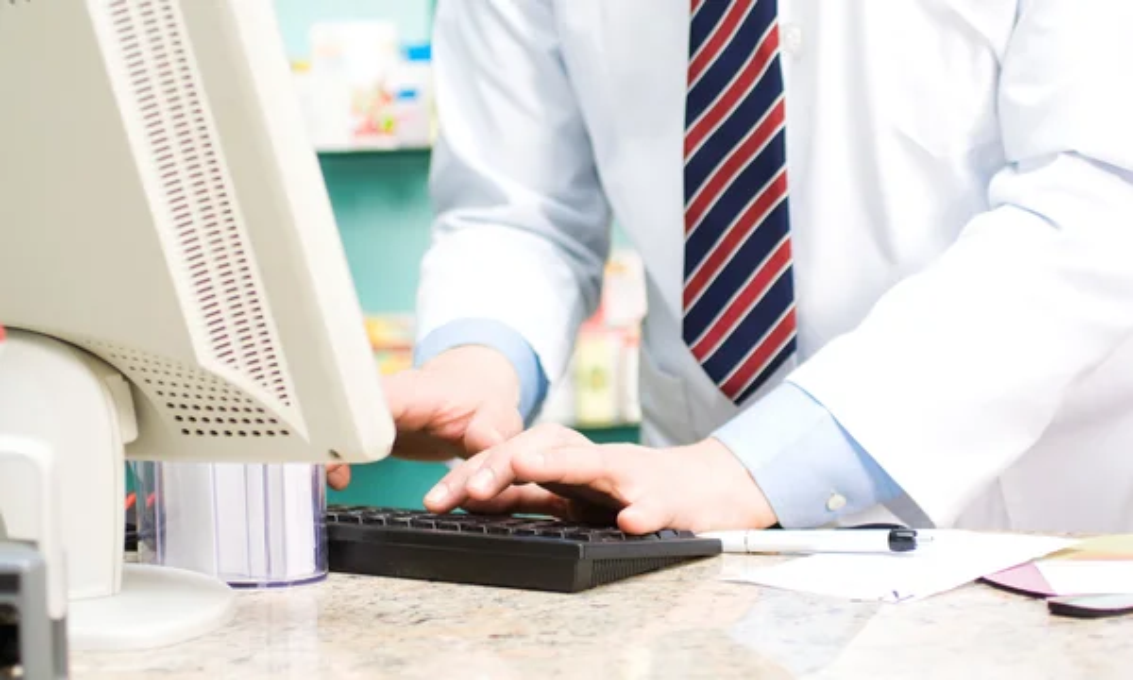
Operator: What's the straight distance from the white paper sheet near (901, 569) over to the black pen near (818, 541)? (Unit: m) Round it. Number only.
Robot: 0.1
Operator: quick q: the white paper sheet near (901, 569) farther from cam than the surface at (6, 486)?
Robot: Yes
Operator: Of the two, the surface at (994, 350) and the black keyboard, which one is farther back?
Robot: surface at (994, 350)
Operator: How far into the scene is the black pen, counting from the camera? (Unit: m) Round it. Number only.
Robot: 1.4
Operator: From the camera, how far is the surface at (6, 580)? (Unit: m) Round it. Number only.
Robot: 1.0
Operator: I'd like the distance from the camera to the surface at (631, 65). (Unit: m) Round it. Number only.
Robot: 1.8
